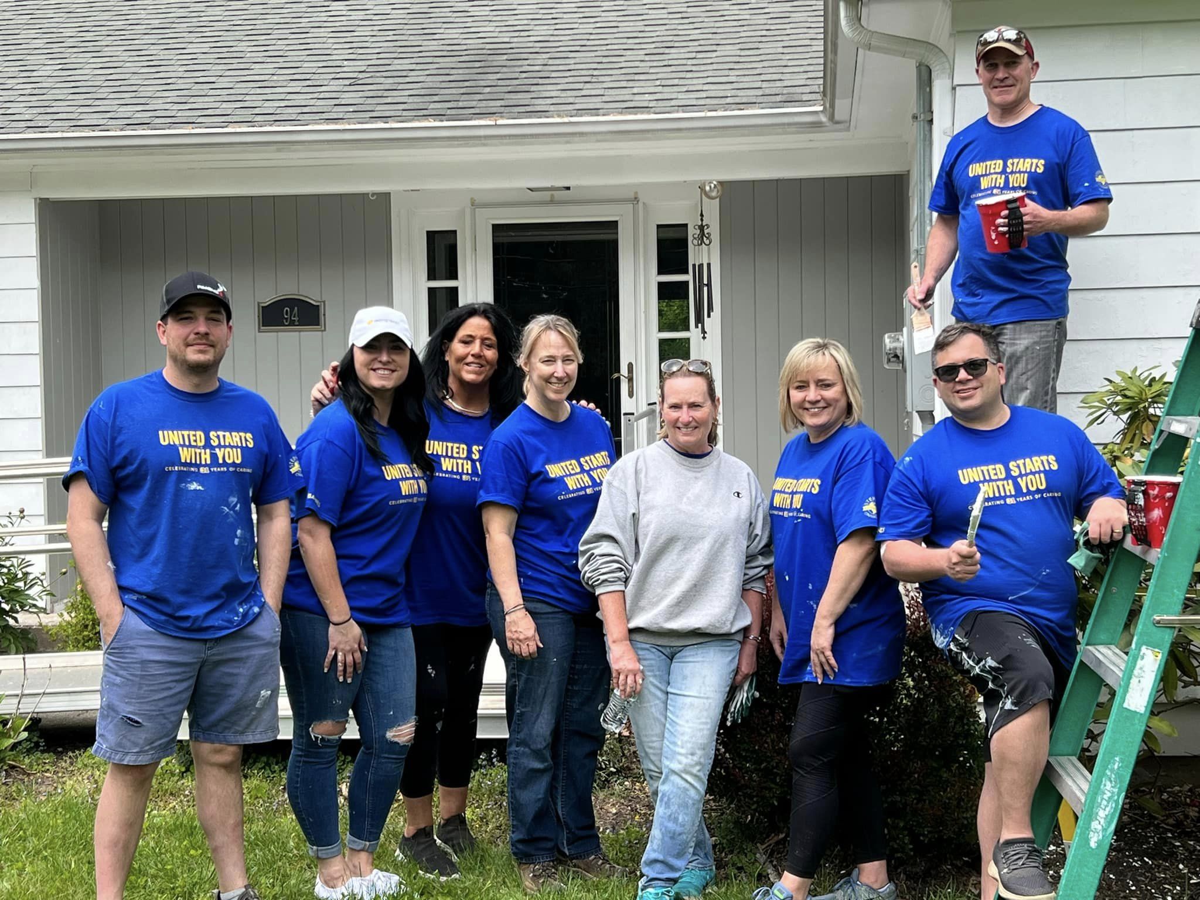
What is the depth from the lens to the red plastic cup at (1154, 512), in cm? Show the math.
Edge pixels: (1154, 475), (1154, 549)
Actual size across the line of sight ≈ 17.4 cm
Size in pixels = 549 - 475 = 74 px
Focal length ≈ 1200 px
Depth = focal length × actual size / size in pixels = 1200 × 17.4 / 74 = 282.2 cm
